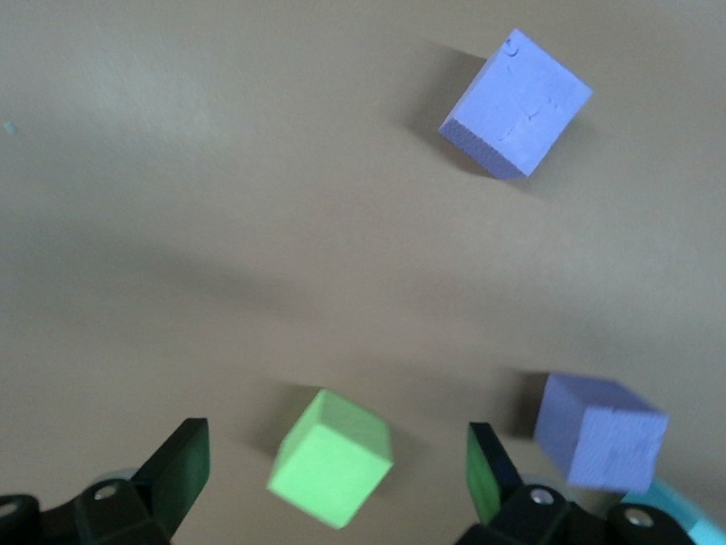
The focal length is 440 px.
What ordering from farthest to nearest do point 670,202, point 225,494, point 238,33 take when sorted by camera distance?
point 225,494 > point 670,202 > point 238,33

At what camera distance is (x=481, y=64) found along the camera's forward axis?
31.0 cm

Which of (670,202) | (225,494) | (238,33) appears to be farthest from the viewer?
(225,494)

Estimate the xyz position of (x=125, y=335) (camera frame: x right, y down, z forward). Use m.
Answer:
(-0.186, 0.045, 0.337)

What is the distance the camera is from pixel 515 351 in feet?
1.137

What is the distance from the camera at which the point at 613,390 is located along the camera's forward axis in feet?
1.082

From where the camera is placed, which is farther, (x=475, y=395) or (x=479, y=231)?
(x=475, y=395)

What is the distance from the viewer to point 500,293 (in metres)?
0.338

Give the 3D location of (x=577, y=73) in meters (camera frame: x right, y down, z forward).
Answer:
(0.152, -0.146, 0.313)

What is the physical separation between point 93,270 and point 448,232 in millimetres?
269

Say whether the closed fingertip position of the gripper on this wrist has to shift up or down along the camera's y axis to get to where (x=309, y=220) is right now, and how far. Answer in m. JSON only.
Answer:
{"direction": "up", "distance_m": 0.104}

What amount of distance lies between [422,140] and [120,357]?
283mm

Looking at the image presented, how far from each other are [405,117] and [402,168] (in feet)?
0.118

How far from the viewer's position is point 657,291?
13.40 inches

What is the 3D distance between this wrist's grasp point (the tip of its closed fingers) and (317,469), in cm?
14.8

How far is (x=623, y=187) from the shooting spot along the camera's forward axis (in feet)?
1.071

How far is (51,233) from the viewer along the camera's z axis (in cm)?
32.4

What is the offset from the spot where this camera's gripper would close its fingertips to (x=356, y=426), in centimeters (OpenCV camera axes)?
(0.3, 4.5, 15.2)

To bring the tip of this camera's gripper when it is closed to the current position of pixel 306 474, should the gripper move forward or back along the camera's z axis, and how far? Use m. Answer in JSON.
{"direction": "forward", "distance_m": 0.130}

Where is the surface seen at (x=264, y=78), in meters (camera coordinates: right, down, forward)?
(-0.072, -0.140, 0.309)

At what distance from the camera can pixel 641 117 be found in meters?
0.318

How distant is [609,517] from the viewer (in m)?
0.098

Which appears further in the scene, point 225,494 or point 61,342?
point 225,494

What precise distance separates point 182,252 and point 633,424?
33.9cm

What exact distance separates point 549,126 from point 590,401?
18.6 centimetres

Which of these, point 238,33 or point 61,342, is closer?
point 238,33

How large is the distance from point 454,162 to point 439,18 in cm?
9.9
